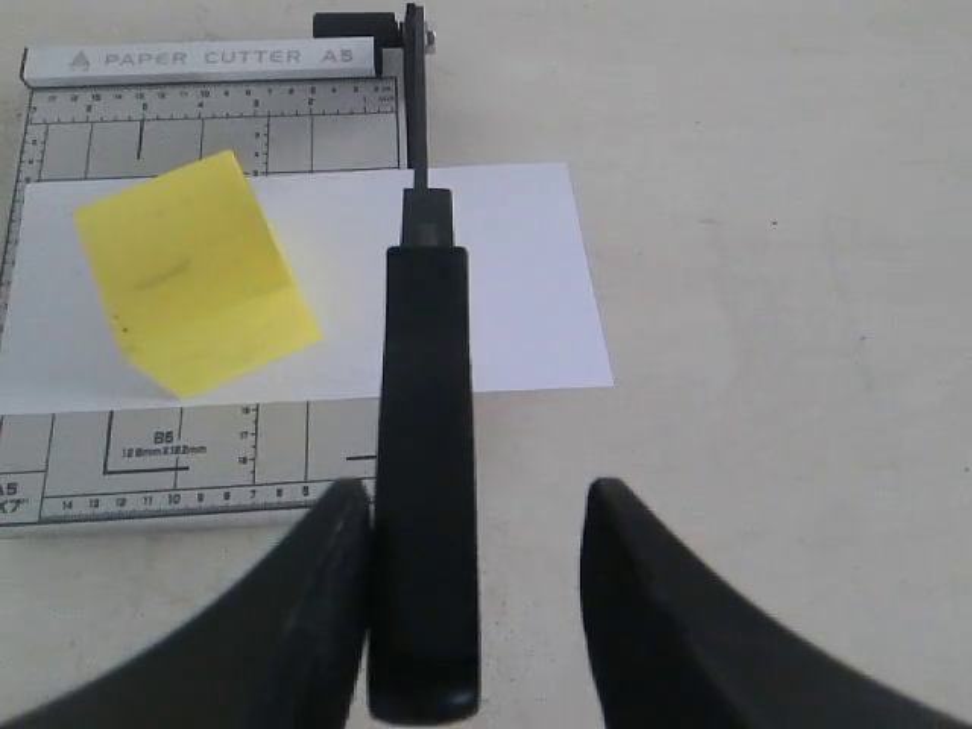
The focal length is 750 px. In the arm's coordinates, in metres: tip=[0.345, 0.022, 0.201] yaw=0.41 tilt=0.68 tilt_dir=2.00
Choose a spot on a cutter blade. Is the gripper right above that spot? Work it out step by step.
Cutter blade: pixel (426, 456)
Spot straight below the gripper: (479, 532)
Error right in the image ~ -0.009 m
Error up in the image ~ 0.013 m
Image right, in the arm's axes = (cos(yaw), sin(yaw)) = (cos(0.41), sin(0.41)) = (0.917, 0.399)
Image up, in the arm's axes = (-sin(yaw), cos(yaw)) = (-0.399, 0.917)
Move = error right * image right + error up * image up = -0.009 * (0.917, 0.399) + 0.013 * (-0.399, 0.917) = (-0.013, 0.008) m
Goal = tip + move = (0.345, 0.022) + (-0.013, 0.008) = (0.332, 0.030) m
Length of the move = sqrt((-0.013)**2 + 0.008**2) = 0.015 m
Lined up (within 0.02 m)? 0.015 < 0.02, so yes
